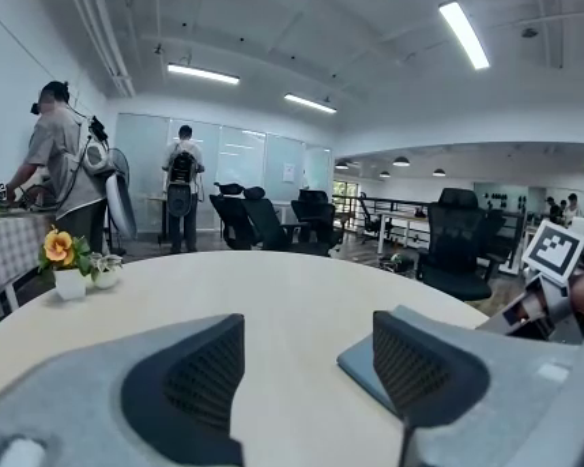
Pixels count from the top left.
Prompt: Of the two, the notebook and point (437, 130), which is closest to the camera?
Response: The notebook.

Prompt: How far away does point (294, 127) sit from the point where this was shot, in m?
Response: 4.80 m.

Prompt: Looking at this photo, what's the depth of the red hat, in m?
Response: I can't spot any red hat.

